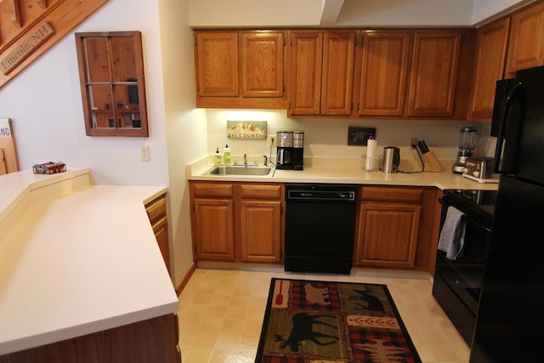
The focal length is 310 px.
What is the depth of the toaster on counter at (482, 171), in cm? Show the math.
Edge pixels: (462, 175), (498, 175)
Real size ≈ 30.6 cm
Size in pixels = 498 − 462 = 36 px
Distance = focal length × real size ÷ size in pixels = 310 × 30.6 ÷ 36 = 263.5 cm
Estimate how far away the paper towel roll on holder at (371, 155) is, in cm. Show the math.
Edge pixels: (373, 136), (370, 171)
Real size ≈ 33.9 cm
Size in pixels = √((373 − 370)² + (171 − 136)²) = 35 px
Distance = focal length × real size ÷ size in pixels = 310 × 33.9 ÷ 35 = 300.3 cm
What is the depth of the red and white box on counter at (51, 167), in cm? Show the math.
Edge pixels: (32, 169), (66, 166)
Real size ≈ 23.6 cm
Size in pixels = √((66 − 32)² + (169 − 166)²) = 34 px
Distance = focal length × real size ÷ size in pixels = 310 × 23.6 ÷ 34 = 215.2 cm
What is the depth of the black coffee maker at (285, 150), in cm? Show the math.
Edge pixels: (284, 131), (284, 169)
Real size ≈ 37.7 cm
Size in pixels = 169 − 131 = 38 px
Distance = focal length × real size ÷ size in pixels = 310 × 37.7 ÷ 38 = 307.6 cm
